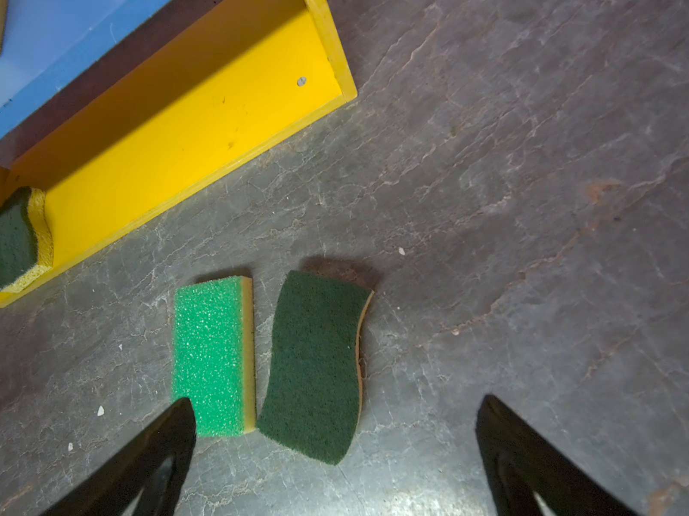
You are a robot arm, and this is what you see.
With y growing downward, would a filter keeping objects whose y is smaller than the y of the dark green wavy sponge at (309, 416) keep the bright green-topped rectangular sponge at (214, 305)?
yes
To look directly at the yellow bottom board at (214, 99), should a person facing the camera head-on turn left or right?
right
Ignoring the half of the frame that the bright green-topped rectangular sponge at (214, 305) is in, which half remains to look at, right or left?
right
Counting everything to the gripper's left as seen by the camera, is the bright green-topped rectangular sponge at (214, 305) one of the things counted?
yes
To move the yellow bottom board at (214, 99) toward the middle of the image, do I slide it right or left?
right
